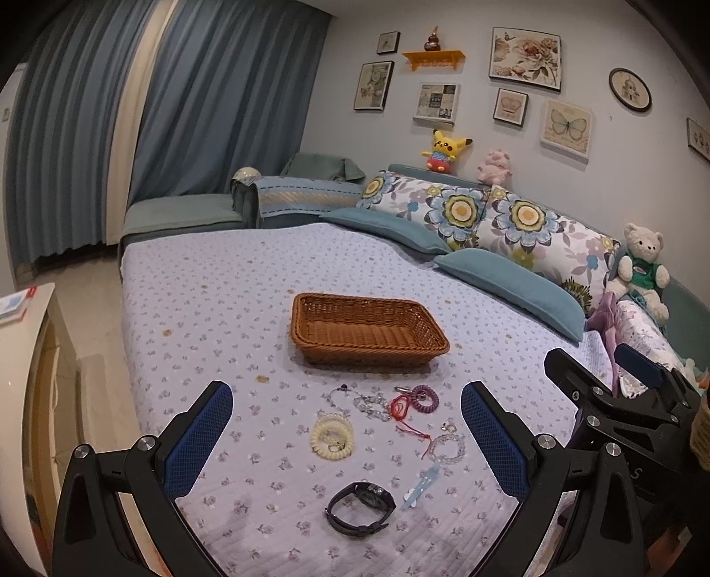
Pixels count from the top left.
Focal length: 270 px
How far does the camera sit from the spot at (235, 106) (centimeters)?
172.0 cm
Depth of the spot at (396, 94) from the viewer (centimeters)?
151.6 cm
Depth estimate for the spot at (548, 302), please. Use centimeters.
75.7 cm
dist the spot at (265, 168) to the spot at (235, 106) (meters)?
0.688 m
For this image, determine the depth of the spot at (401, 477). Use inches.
11.3 in
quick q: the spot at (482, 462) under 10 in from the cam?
no
